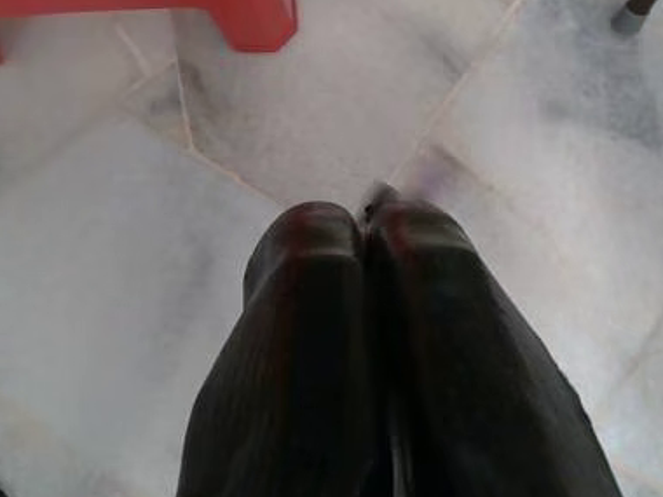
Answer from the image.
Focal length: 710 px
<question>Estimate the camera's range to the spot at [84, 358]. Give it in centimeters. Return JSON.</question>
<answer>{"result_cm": 66.1}</answer>
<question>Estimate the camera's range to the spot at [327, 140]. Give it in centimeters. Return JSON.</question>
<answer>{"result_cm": 66.3}</answer>
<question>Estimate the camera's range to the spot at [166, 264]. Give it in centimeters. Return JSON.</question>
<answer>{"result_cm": 66.2}</answer>
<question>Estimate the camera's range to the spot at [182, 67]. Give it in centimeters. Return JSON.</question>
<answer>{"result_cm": 66.8}</answer>
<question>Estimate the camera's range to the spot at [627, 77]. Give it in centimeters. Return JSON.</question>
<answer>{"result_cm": 66.1}</answer>
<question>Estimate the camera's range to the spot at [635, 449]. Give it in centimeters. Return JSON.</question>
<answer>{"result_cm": 64.9}</answer>
